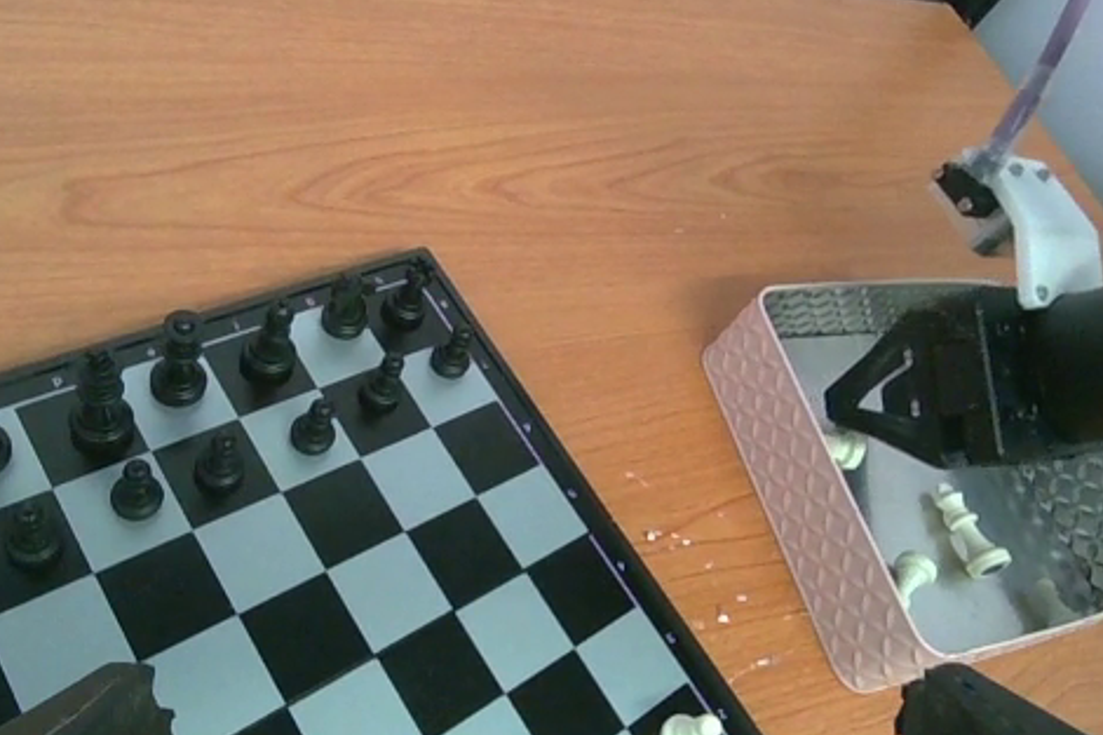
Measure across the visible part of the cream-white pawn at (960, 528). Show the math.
Physical span ≈ 4.4 cm
Opposite edges: (934, 495), (995, 572)
Span in the image = √((995 − 934)² + (572 − 495)²) = 98 px
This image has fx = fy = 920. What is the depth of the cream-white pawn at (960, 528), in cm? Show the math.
Distance = focal length × physical span / span in the image = 920 × 4.4 / 98 = 41.3 cm
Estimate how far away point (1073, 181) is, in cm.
67.1
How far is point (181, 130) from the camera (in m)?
0.399
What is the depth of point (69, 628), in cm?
26.6
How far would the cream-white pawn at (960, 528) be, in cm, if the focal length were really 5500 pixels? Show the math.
Distance = focal length × physical span / span in the image = 5500 × 4.4 / 98 = 246.9 cm
